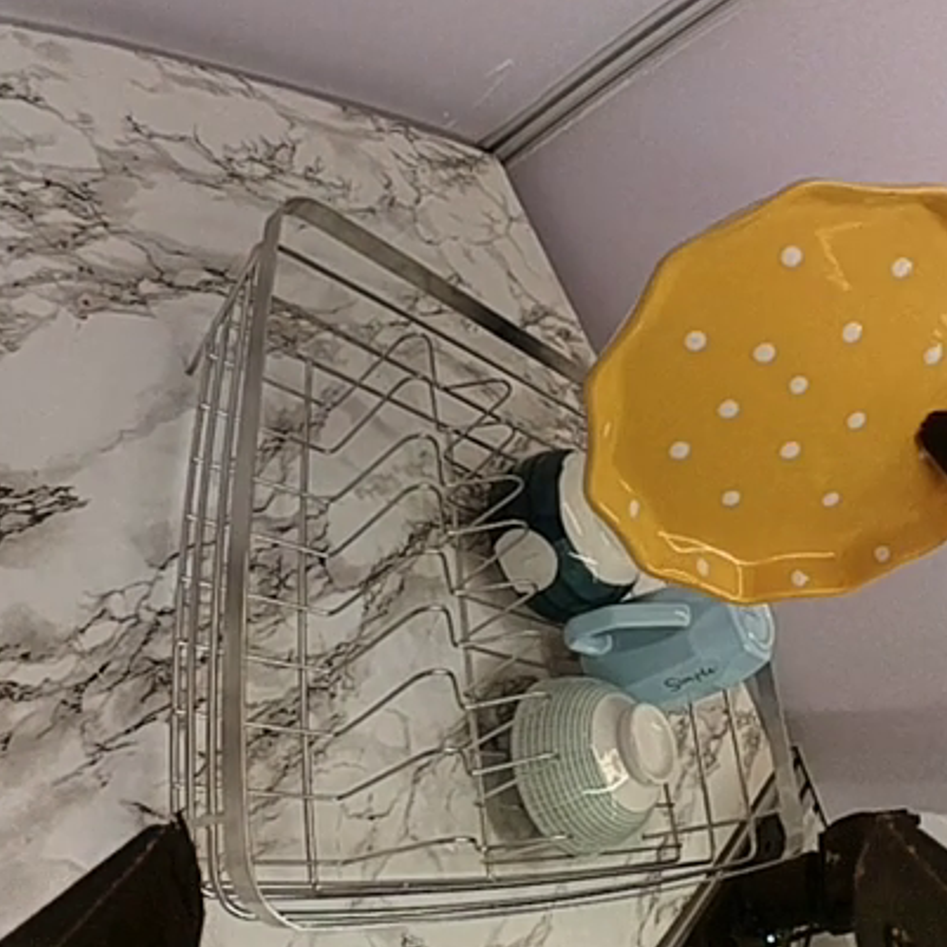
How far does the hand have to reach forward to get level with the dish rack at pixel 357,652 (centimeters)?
The dish rack at pixel 357,652 is 26.7 cm ahead.
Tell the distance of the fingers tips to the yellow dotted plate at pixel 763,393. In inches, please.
About 8.8 in straight-line.
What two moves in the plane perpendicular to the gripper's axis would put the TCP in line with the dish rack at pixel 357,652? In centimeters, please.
Move the gripper 8.6 cm to the left and 17.4 cm down.
